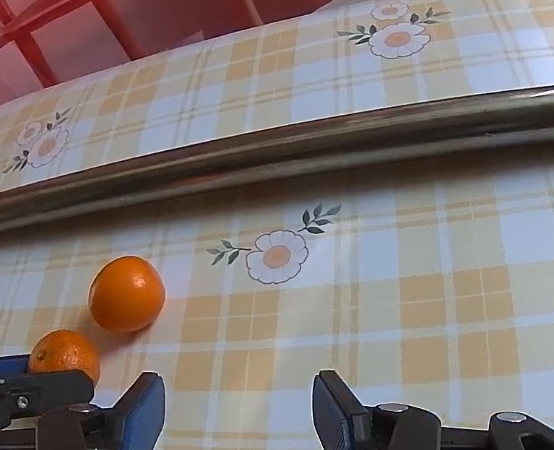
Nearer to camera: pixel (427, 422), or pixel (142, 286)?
It looks like pixel (427, 422) is nearer.
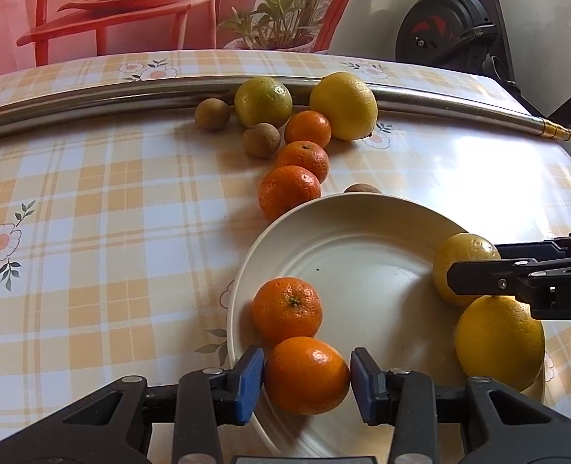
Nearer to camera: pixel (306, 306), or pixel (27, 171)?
It looks like pixel (306, 306) is nearer.
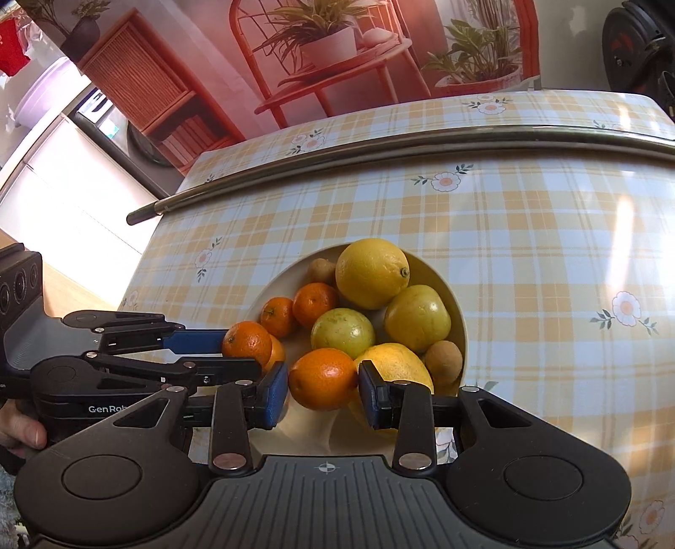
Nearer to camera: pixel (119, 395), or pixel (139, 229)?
It looks like pixel (119, 395) is nearer.
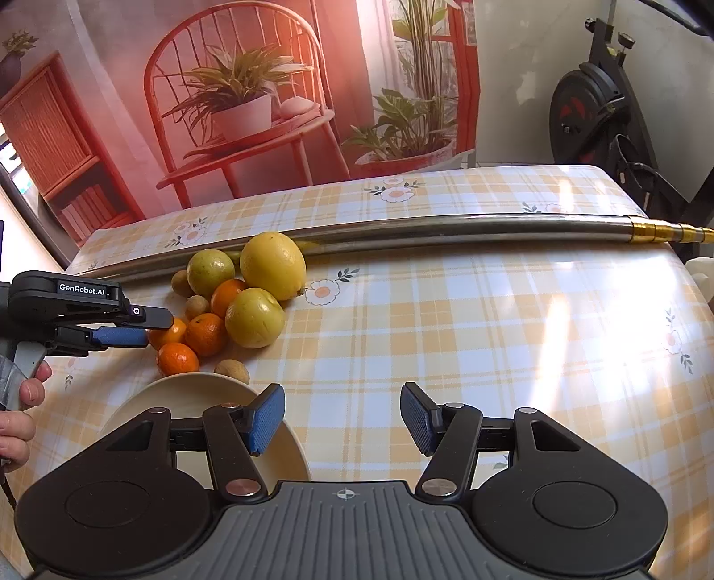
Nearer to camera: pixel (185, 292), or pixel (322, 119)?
It looks like pixel (185, 292) is nearer.
